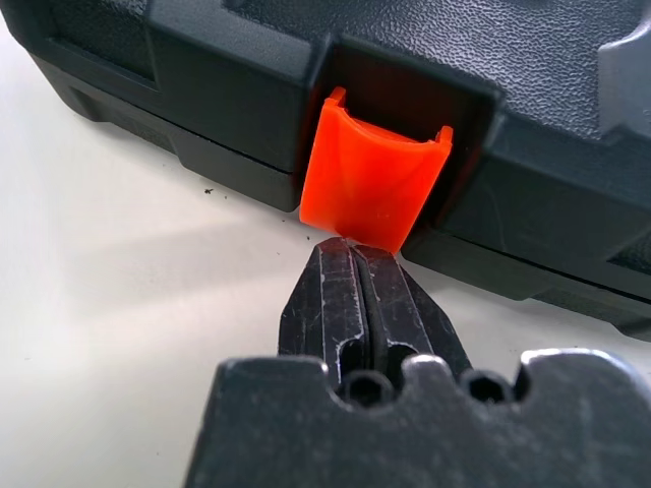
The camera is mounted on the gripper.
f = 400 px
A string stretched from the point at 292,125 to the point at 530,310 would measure 9.4 cm.
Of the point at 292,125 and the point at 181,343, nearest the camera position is the point at 292,125.
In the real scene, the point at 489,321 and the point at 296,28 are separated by 9.6 cm, point to point.
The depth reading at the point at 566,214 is 7.6 cm.
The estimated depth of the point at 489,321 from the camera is 12.0 cm.
